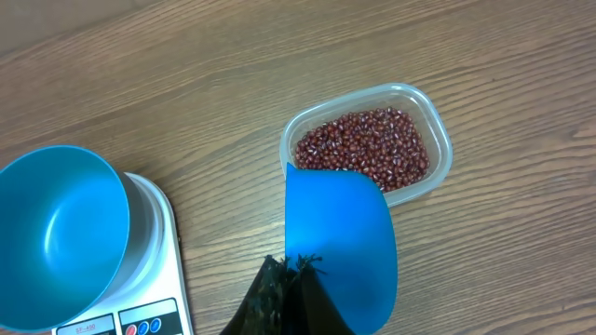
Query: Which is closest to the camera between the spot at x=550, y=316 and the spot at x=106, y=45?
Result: the spot at x=550, y=316
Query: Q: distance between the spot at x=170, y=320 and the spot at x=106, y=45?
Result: around 399 mm
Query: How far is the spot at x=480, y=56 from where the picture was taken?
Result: around 382 mm
